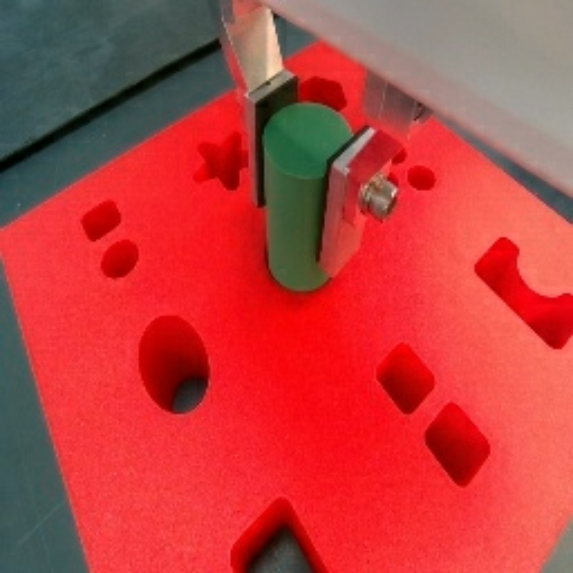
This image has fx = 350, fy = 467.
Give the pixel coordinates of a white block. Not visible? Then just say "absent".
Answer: absent
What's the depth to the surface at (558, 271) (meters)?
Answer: 0.157 m
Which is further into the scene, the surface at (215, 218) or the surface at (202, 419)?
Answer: the surface at (215, 218)
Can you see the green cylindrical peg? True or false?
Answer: true
